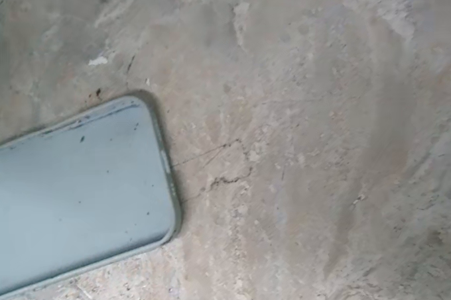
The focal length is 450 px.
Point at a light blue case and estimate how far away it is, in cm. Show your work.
Position in the image: (78, 208)
Edges: (18, 137), (66, 276)
Apparent size = sqrt((66 - 18)**2 + (276 - 137)**2) = 147 px
True size ~ 7.9 cm
Depth = focal length * true size / apparent size = 450 * 7.9 / 147 = 24.2 cm
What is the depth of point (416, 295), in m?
0.201
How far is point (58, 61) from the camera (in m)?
0.250
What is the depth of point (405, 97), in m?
0.208
